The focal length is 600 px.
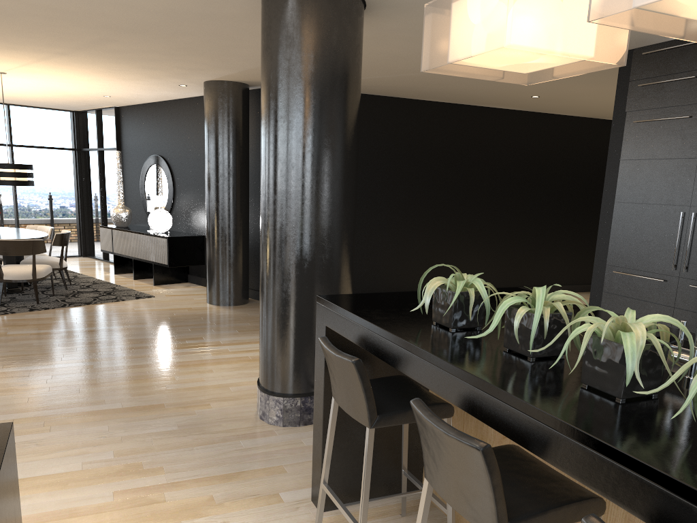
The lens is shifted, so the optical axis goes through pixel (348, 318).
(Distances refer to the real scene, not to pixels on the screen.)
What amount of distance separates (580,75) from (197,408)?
4.91 metres

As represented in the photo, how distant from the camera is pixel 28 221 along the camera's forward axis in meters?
11.1

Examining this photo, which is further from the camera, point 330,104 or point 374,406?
point 330,104

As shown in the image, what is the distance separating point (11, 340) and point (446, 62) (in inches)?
204

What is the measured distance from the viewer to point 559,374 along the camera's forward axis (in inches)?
68.9

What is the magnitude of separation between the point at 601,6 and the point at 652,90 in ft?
11.9

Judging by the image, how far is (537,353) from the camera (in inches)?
74.3

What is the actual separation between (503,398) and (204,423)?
280 cm

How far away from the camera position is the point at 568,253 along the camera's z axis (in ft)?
31.7

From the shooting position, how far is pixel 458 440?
5.16 feet

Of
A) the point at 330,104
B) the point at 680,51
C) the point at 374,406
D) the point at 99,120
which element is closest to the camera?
the point at 374,406

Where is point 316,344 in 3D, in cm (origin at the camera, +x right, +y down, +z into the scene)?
(-16, 12, 289)

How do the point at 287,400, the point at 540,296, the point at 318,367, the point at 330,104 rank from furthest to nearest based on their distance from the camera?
the point at 287,400
the point at 330,104
the point at 318,367
the point at 540,296

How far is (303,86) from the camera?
11.6ft

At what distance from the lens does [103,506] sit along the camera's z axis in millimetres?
2947

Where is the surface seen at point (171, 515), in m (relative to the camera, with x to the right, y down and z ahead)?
(-0.85, 0.94, 2.89)

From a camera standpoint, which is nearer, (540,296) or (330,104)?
(540,296)

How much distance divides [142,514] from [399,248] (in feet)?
20.0

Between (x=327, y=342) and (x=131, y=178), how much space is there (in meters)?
8.99

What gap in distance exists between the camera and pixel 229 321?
22.6ft

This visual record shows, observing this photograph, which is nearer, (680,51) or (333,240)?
(333,240)

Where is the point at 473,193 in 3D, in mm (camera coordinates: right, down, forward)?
(1809, -1814, 8701)

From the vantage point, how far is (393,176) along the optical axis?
26.7ft
